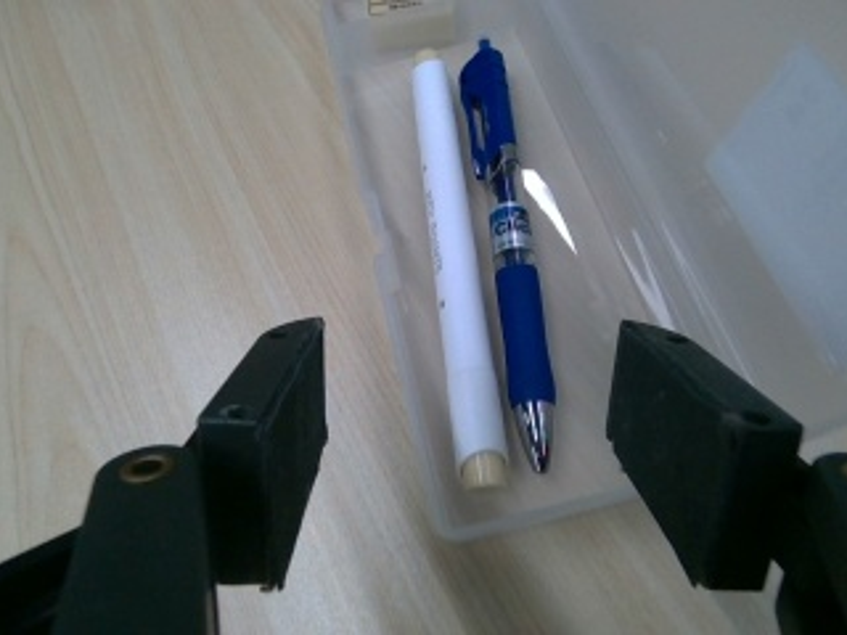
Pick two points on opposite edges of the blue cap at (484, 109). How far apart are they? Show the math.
Actual size ≈ 1.5 cm
Endpoints: (466, 112), (510, 105)
Apparent size = √((510 − 466)² + (112 − 105)²) = 45 px
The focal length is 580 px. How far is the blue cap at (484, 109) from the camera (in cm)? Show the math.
Depth = focal length × actual size ÷ apparent size = 580 × 1.5 ÷ 45 = 19.3 cm
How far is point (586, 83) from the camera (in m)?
0.20
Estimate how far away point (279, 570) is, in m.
0.07
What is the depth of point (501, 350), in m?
0.16
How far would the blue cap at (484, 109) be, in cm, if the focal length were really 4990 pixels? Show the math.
Depth = focal length × actual size ÷ apparent size = 4990 × 1.5 ÷ 45 = 166.3 cm
